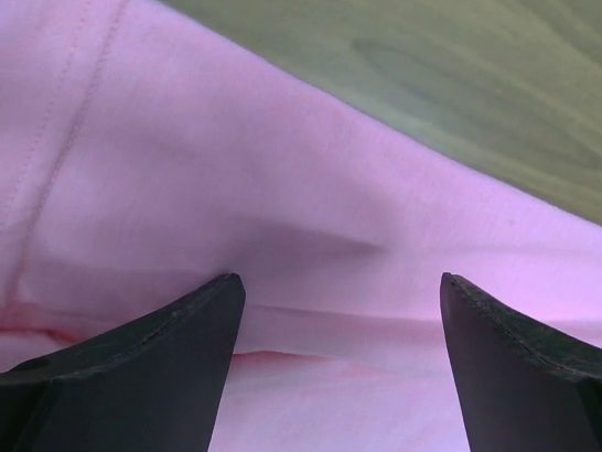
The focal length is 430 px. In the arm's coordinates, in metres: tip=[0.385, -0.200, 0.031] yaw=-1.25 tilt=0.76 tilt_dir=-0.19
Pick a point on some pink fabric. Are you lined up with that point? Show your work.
Pink fabric: pixel (168, 163)
Where the gripper would land, going straight down: (321, 268)
Gap right in the picture ≈ -0.050 m
Gap up in the picture ≈ 0.042 m
Picture right, in the arm's axes = (cos(yaw), sin(yaw)) = (cos(-1.25), sin(-1.25)) = (0.315, -0.949)
Picture up, in the arm's axes = (-sin(yaw), cos(yaw)) = (0.949, 0.315)
Move = gap right * picture right + gap up * picture up = -0.050 * (0.315, -0.949) + 0.042 * (0.949, 0.315) = (0.024, 0.061) m
Goal = tip + move = (0.385, -0.200) + (0.024, 0.061) = (0.409, -0.139) m
Distance to move = sqrt(0.024^2 + 0.061^2) = 0.066 m
Lined up (within 0.02 m)? 0.066 >= 0.02, so no
